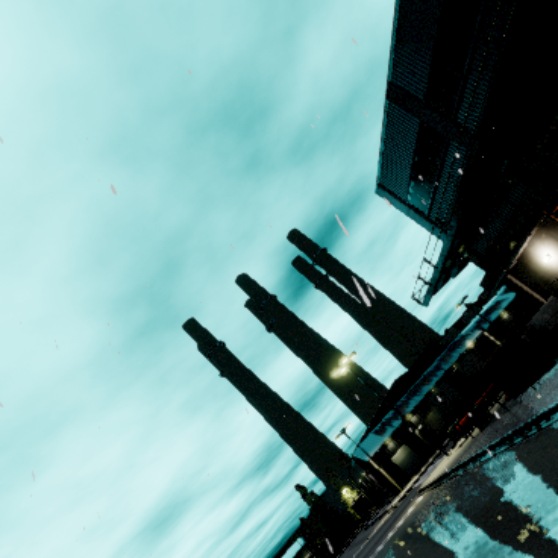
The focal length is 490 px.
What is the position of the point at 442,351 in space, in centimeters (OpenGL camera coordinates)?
(2485, -1083, -6985)

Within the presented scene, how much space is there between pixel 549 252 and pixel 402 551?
54.9ft

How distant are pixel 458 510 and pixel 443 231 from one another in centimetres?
1923

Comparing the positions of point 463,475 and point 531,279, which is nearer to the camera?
point 463,475

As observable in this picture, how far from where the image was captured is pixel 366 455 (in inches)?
2354

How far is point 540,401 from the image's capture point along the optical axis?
15.0m

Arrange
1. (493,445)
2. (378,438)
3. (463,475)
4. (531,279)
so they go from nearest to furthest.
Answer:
(493,445)
(463,475)
(531,279)
(378,438)

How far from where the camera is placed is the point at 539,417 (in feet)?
43.7

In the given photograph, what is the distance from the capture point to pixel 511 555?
7.52m

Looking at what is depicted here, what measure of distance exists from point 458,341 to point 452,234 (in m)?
48.1

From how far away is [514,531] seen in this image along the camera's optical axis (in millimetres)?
8322

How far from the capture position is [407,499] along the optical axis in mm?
42399

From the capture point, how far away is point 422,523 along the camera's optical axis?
20.6 meters

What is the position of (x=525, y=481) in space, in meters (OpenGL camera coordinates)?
(5.71, -4.64, -10.31)

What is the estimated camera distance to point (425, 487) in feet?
103

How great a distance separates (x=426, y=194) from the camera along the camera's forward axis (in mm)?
29779

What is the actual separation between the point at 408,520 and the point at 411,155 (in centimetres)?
2143

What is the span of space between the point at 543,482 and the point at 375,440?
184 ft

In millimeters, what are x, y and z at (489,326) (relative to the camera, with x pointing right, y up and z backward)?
(32436, -7307, -70590)

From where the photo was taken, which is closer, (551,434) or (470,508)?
(551,434)

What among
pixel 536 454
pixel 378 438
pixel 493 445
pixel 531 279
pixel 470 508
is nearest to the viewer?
pixel 536 454

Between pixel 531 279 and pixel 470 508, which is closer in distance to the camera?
pixel 470 508

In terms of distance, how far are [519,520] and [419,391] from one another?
191 ft
